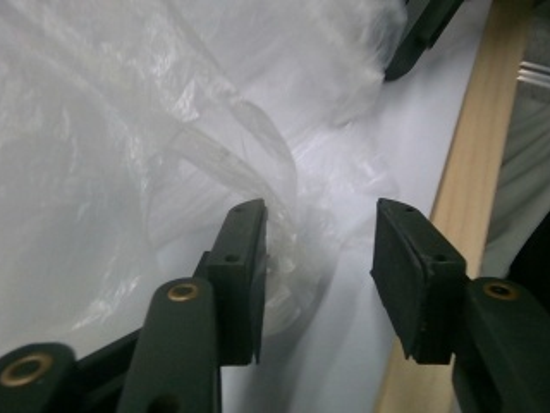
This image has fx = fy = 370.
### Has the bag @ column 93, row 129 got more than 30 centimeters of space between it and the camera? Return JSON.
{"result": false}

### Has pixel column 470, row 117 got more than 35 centimeters of space between it and the camera? Return JSON.
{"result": false}

### Has pixel column 452, row 284 got more than 10 centimeters of space between it and the camera? Return JSON.
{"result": false}

